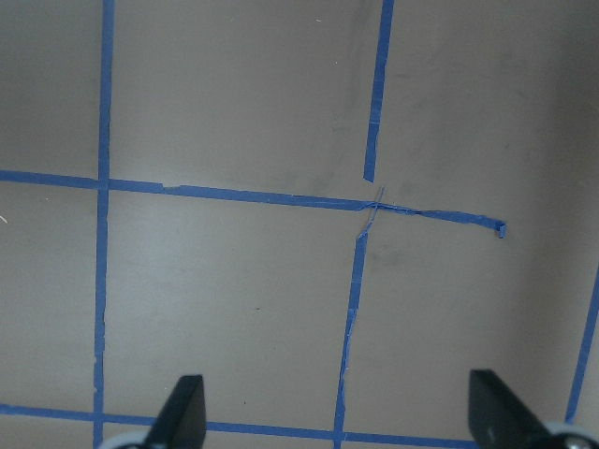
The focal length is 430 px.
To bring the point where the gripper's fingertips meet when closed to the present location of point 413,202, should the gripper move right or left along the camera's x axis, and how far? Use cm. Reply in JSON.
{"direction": "right", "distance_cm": 9.3}

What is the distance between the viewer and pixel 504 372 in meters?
0.438

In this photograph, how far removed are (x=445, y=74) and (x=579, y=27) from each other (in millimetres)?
125

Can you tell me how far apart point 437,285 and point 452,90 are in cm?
18.3

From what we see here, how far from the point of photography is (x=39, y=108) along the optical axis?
391 millimetres

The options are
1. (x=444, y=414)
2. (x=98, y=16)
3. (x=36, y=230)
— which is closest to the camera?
(x=98, y=16)

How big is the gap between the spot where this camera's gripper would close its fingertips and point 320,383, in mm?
295

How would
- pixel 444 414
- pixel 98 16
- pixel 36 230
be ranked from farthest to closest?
pixel 444 414 → pixel 36 230 → pixel 98 16

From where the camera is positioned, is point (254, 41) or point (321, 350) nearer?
point (254, 41)

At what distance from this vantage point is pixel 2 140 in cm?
39.5

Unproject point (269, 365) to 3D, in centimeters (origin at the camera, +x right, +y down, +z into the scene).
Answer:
(-3.2, 13.9, 43.4)

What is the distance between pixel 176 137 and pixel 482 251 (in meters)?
0.307

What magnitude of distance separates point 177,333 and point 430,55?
35.2 centimetres

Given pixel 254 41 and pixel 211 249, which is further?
pixel 211 249

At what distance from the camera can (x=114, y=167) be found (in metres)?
0.400

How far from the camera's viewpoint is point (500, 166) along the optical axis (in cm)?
40.3

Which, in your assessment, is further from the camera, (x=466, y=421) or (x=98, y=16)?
(x=466, y=421)

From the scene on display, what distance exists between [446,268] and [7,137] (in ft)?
1.403

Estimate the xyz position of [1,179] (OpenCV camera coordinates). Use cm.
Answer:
(-27.8, -4.4, 40.1)

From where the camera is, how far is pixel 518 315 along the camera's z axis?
42.8cm

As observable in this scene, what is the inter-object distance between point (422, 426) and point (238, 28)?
0.425 metres

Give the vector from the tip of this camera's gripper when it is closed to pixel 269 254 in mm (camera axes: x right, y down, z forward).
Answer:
(-42, -30, 255)

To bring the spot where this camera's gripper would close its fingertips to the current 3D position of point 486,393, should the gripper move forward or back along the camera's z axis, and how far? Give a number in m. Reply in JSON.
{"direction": "back", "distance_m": 0.029}

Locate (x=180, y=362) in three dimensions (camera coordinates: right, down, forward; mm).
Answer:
(-120, 136, 432)

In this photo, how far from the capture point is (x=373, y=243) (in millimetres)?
414

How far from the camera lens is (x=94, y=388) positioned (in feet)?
1.431

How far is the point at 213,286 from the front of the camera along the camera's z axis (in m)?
0.420
